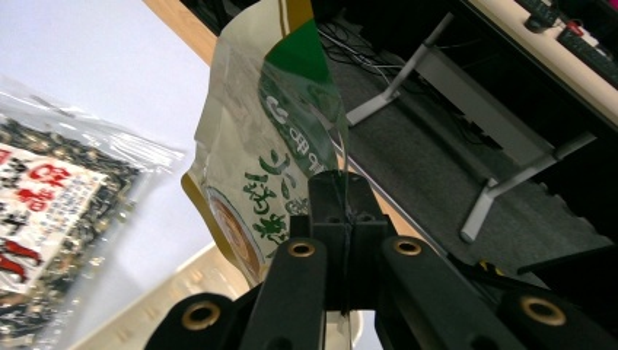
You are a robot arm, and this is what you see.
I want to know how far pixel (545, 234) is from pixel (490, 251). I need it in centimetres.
The distance separating pixel (545, 234) and pixel (490, 251) is roughly 52.0 centimetres.
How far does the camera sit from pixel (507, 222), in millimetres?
The camera is separated from pixel (507, 222) by 1677 millimetres.
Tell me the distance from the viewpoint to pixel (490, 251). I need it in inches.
From the viewpoint of this photo, pixel (490, 251) is 59.4 inches away.
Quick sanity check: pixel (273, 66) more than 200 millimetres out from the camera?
no
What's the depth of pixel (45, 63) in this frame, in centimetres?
Pixel (45, 63) appears at a camera distance of 37.5 centimetres.
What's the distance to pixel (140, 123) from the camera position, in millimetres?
The depth of pixel (140, 123) is 383 millimetres.
